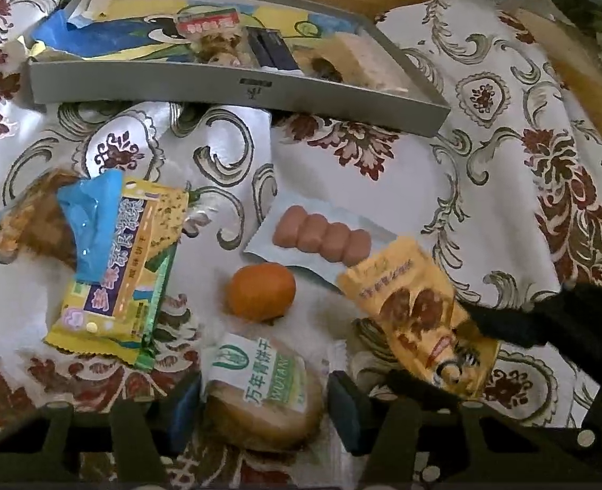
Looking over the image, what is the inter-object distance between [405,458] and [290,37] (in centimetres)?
45.7

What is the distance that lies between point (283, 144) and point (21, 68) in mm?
227

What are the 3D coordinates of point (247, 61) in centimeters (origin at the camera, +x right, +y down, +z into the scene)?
(-4.4, -16.4, 32.2)

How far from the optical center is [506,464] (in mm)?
61

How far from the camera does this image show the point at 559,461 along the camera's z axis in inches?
2.31

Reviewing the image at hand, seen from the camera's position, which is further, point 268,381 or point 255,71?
point 255,71

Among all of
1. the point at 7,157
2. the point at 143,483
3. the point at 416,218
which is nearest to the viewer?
the point at 143,483

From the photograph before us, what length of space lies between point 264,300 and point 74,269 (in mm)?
106

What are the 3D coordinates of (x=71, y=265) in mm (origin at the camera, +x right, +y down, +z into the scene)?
(-121, 9, 183)

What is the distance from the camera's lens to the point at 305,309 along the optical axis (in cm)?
22.8

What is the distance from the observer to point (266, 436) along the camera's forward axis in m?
0.129

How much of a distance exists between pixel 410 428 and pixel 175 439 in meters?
0.060

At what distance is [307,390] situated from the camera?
14.5 centimetres

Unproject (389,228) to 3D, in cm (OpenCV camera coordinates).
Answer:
(6.8, -1.3, 29.9)

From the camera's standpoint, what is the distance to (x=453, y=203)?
33.6cm

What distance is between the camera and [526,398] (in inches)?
7.50

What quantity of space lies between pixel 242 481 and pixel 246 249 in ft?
0.476

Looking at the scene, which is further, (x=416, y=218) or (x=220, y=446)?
(x=416, y=218)

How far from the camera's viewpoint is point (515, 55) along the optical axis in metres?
0.373

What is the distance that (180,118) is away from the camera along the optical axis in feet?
0.945

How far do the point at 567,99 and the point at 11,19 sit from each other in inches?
24.21

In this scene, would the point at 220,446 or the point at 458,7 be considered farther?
the point at 458,7

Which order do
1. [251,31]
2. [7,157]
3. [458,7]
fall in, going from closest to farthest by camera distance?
[7,157] → [251,31] → [458,7]
